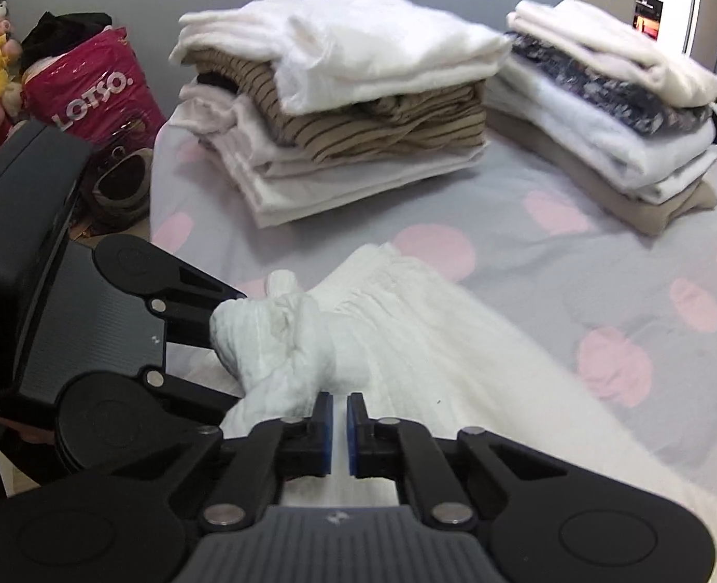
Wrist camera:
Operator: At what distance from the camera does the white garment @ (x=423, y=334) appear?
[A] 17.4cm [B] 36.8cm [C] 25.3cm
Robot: C
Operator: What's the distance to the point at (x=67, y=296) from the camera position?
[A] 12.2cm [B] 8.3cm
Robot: A
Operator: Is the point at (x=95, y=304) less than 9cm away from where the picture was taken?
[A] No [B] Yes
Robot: A
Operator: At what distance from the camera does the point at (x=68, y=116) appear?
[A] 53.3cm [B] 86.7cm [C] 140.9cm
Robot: B
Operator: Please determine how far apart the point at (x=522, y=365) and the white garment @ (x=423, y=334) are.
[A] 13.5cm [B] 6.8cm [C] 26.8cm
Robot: B
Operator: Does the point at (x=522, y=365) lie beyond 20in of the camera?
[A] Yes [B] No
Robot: B
